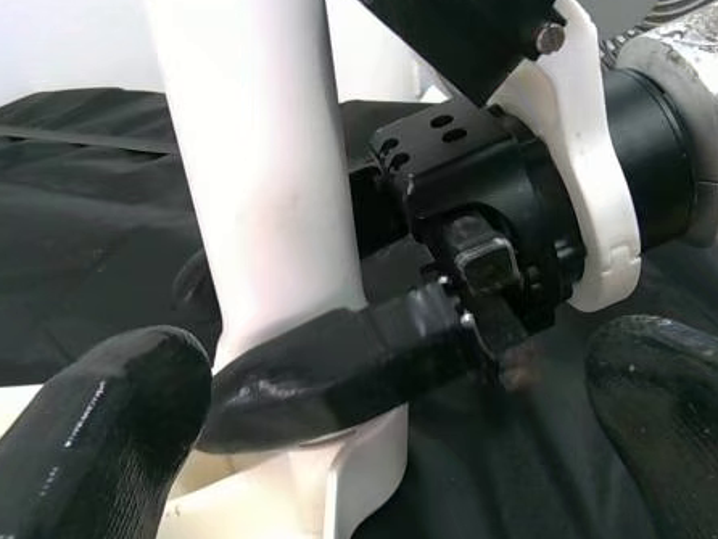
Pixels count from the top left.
the spot at (x=709, y=435) depth (from camera) - 73 millimetres
measured depth of the spot at (x=387, y=407) - 135 millimetres
3D distance between the spot at (x=49, y=470) and the spot at (x=97, y=401) - 11 millimetres
camera range to the spot at (x=488, y=311) - 133 millimetres
the spot at (x=145, y=366) depth - 79 millimetres
the spot at (x=97, y=401) distance to camera - 70 millimetres
